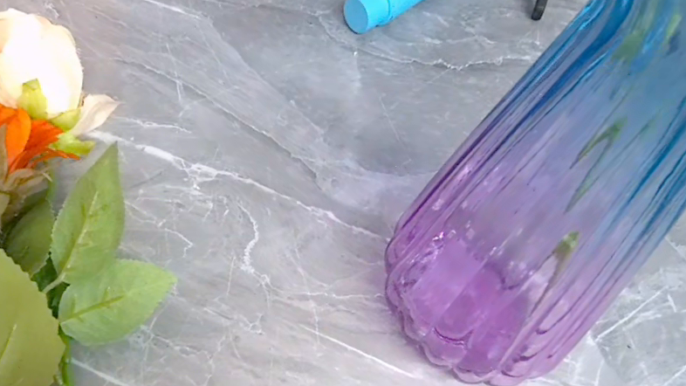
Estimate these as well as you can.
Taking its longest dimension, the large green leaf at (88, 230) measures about 59mm.
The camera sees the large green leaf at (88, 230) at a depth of 270mm.
